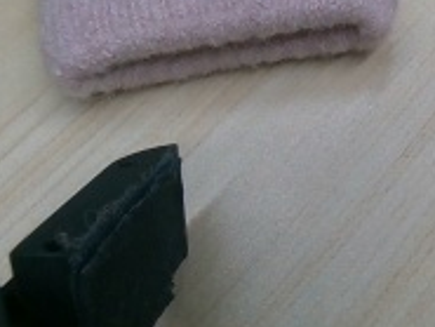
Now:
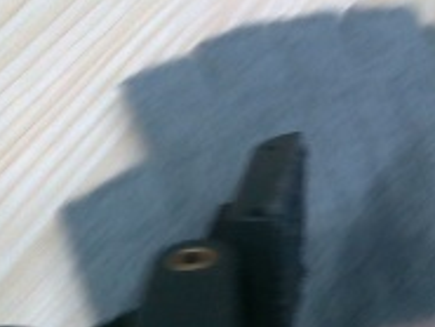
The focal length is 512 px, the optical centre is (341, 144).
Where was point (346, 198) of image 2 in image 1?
out of view
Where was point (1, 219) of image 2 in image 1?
out of view
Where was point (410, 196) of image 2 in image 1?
out of view
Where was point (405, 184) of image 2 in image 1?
out of view
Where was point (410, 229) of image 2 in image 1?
out of view
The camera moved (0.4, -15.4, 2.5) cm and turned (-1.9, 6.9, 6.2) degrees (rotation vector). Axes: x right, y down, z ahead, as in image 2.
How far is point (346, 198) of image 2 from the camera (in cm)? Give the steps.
Match in image 1: out of view, so can't triangulate
Depth ≈ 14.0 cm
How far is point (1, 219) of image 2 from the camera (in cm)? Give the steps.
Match in image 1: out of view, so can't triangulate
Depth ≈ 14.7 cm
